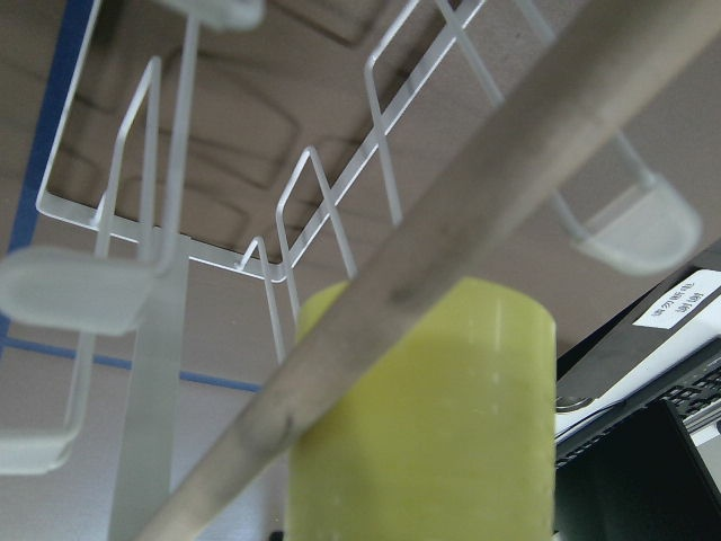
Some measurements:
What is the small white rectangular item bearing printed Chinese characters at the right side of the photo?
It is a label affixed to a dark surface.
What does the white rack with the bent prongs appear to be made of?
The rack appears to be made of metal wire with a white coating.
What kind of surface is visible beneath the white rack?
A smooth, greyish surface marked with blue lines is visible beneath the rack.
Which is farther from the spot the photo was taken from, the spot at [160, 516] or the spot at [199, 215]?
the spot at [199, 215]
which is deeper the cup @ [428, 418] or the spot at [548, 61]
the cup @ [428, 418]
